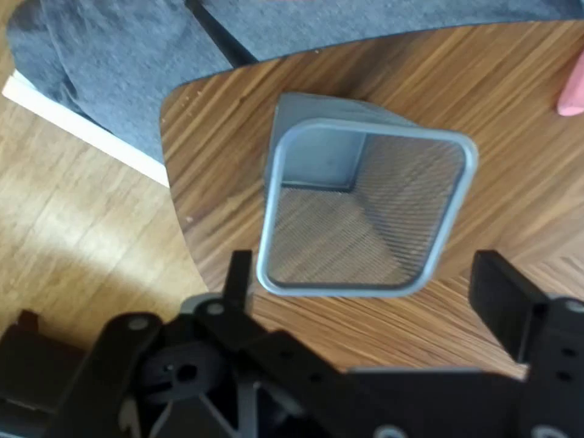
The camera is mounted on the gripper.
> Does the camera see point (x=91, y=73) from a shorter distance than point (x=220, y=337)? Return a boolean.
False
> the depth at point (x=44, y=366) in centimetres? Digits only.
143.7
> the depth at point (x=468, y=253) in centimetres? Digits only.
40.6
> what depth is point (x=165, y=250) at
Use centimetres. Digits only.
146.6
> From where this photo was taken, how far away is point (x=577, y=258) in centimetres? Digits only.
43.7
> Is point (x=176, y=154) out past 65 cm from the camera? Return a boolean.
False
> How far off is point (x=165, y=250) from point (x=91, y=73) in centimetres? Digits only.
81.7
